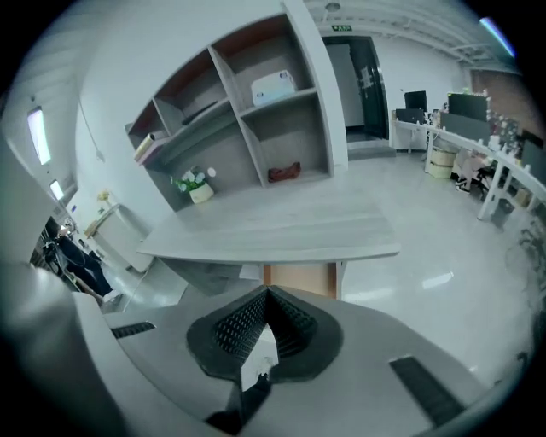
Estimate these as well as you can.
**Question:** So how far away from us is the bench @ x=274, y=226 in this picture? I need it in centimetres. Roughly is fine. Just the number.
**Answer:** 29

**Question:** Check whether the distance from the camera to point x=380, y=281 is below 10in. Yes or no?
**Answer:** No.

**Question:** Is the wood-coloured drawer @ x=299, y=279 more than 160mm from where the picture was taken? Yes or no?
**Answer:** Yes.

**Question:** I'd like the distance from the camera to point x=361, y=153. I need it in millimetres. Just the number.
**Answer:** 2226

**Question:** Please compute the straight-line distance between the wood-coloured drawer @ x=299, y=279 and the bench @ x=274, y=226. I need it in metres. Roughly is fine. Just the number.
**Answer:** 0.16

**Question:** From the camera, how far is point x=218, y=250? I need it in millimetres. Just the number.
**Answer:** 284

